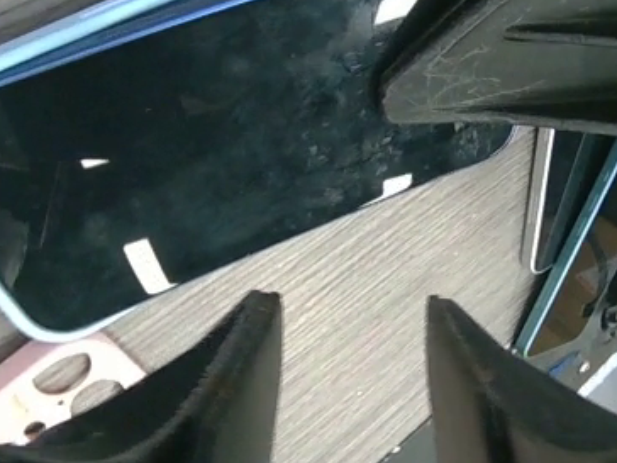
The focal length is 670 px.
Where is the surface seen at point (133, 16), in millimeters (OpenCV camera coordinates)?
(-38, -47, 149)

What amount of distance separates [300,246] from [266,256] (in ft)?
0.046

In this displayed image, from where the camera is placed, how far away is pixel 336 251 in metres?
0.246

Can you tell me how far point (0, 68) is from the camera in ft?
0.466

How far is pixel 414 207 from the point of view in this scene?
0.263m

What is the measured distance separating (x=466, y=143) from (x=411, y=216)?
0.078m

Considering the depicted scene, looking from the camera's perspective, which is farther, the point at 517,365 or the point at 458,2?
the point at 458,2

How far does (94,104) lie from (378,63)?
0.069 meters

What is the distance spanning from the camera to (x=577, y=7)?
0.152 metres

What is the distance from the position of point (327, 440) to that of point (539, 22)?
0.672 ft

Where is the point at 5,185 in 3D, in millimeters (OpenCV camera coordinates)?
(-65, -10, 149)

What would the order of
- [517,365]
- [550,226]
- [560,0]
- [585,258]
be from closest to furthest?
[517,365]
[560,0]
[550,226]
[585,258]

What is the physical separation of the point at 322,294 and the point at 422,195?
56 millimetres

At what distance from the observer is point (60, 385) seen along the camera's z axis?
19.6cm

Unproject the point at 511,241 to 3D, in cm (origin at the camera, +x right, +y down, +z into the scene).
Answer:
(9.9, 0.5, 31.9)

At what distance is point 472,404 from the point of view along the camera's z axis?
84 mm

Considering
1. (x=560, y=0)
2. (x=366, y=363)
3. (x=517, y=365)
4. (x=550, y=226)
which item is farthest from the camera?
(x=550, y=226)

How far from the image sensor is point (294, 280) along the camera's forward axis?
0.786 ft

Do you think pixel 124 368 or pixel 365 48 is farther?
pixel 124 368

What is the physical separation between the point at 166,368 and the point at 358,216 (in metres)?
0.154

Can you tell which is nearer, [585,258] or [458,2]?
[458,2]

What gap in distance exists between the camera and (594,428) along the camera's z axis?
0.070m

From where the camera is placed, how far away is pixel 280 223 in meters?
0.183
